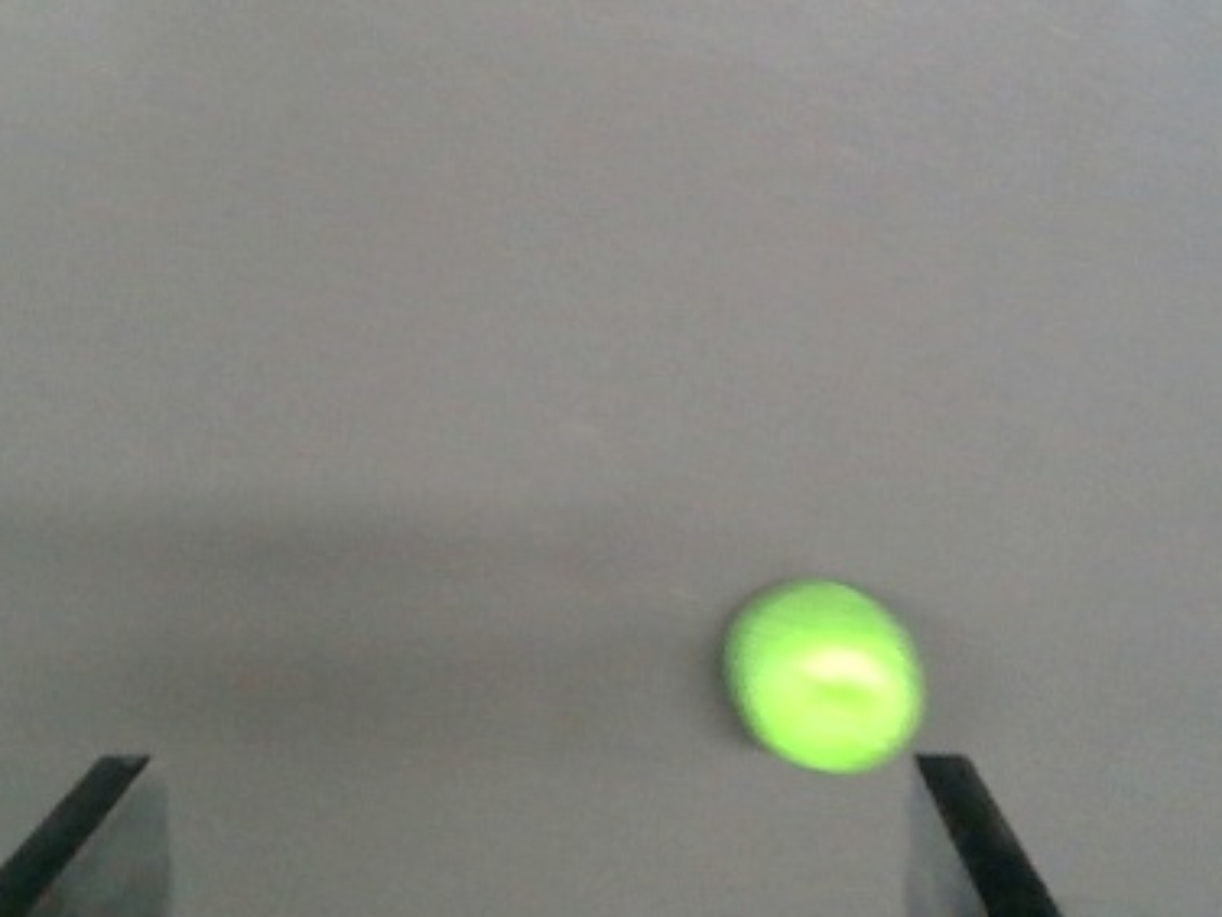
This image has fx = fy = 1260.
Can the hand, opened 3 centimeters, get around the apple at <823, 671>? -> nope
